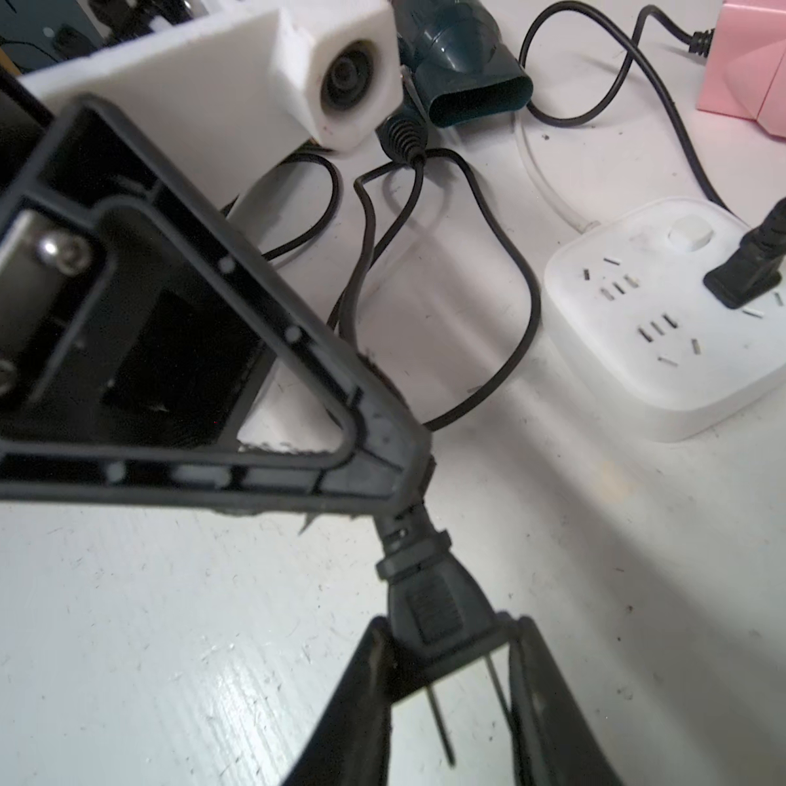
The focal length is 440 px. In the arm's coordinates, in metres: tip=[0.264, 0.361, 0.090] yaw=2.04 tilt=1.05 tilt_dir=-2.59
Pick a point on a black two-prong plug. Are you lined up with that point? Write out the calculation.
Black two-prong plug: pixel (439, 598)
Spot straight below the gripper: (454, 640)
Error right in the image ≈ -0.001 m
Error up in the image ≈ 0.005 m
Image right, in the arm's axes = (cos(yaw), sin(yaw)) = (cos(2.04), sin(2.04)) = (-0.452, 0.892)
Image up, in the arm's axes = (-sin(yaw), cos(yaw)) = (-0.892, -0.452)
Move = error right × image right + error up × image up = -0.001 × (-0.452, 0.892) + 0.005 × (-0.892, -0.452) = (-0.004, -0.003) m
Target = tip + move = (0.264, 0.361) + (-0.004, -0.003) = (0.260, 0.358) m
Length of the move = √((-0.004)² + (-0.003)²) = 0.005 m
Lined up (within 0.02 m)? 0.005 < 0.02, so yes
